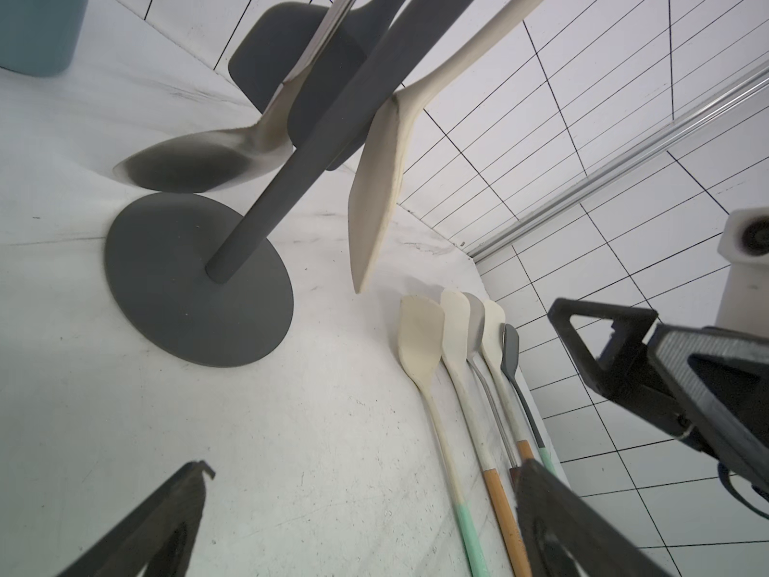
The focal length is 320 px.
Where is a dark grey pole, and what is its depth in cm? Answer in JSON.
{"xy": [426, 18], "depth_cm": 13.8}
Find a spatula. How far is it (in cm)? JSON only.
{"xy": [419, 311], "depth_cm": 38.7}
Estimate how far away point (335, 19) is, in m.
0.16
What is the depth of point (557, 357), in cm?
69.6
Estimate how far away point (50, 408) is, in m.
0.15
